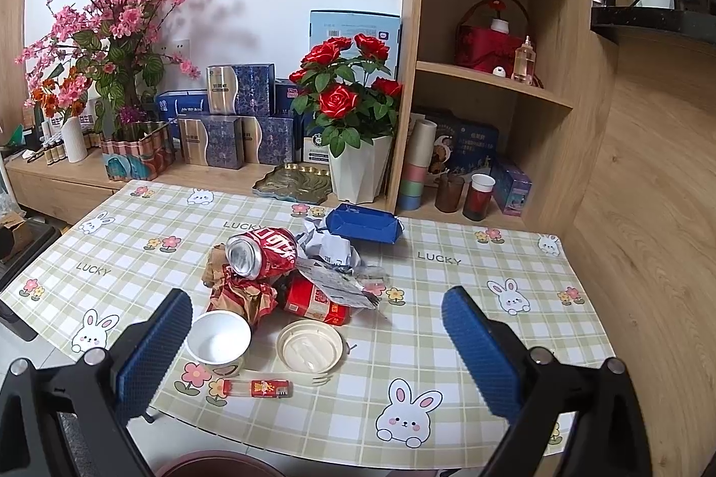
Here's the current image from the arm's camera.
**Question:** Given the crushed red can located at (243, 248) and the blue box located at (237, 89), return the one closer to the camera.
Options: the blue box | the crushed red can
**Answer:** the crushed red can

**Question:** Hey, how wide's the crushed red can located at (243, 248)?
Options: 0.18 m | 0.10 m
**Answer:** 0.10 m

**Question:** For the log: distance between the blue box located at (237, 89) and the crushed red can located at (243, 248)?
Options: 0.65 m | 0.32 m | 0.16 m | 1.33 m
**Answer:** 0.65 m

